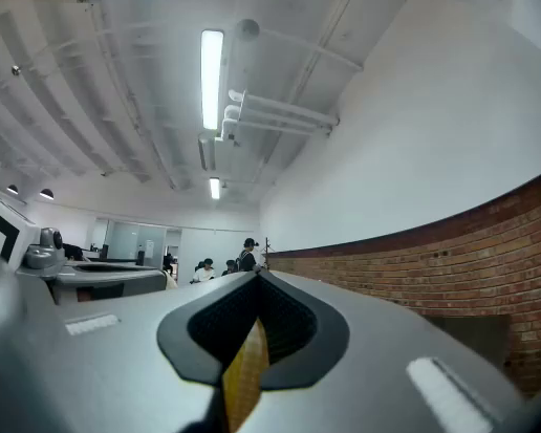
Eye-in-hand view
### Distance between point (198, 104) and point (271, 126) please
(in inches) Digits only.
48.0

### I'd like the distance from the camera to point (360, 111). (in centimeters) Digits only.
130.7

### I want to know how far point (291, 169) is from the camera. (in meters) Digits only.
2.951

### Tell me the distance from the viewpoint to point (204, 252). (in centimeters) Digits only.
456.6

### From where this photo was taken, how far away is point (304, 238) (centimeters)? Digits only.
249.2

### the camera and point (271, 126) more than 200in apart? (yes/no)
No

